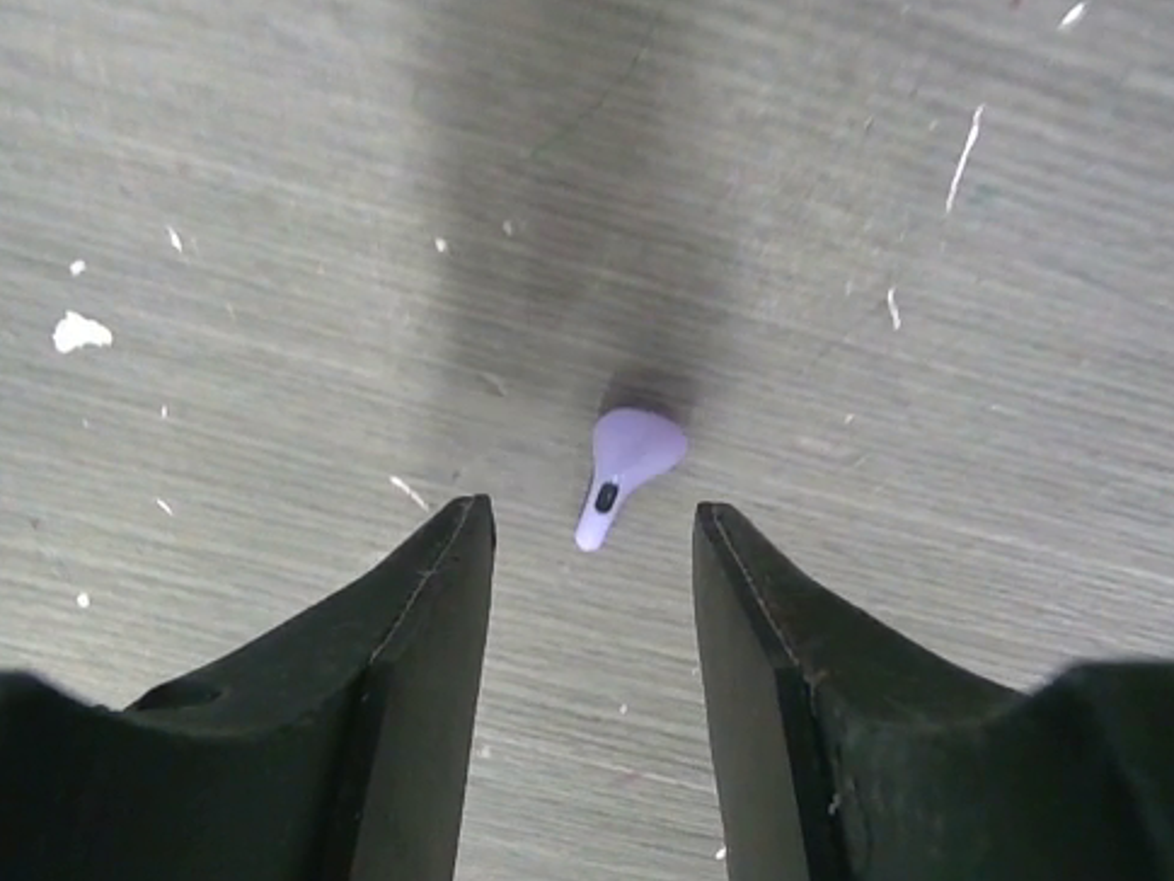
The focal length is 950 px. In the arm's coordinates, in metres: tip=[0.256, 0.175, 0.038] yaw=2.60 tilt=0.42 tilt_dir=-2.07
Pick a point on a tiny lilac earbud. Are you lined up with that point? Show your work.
Tiny lilac earbud: pixel (628, 463)
Where the gripper would land: (594, 459)
Gap right in the image ≈ 0.006 m
Gap up in the image ≈ 0.000 m
Image right, in the arm's axes = (cos(yaw), sin(yaw)) = (cos(2.60), sin(2.60)) = (-0.857, 0.516)
Image up, in the arm's axes = (-sin(yaw), cos(yaw)) = (-0.516, -0.857)
Move = gap right × image right + gap up × image up = 0.006 × (-0.857, 0.516) + 0.000 × (-0.516, -0.857) = (-0.005, 0.003) m
New position = tip + move = (0.256, 0.175) + (-0.005, 0.003) = (0.251, 0.178) m
Distance to move = √((-0.005)² + 0.003²) = 0.006 m
Lined up (within 0.02 m)? 0.006 < 0.02, so yes
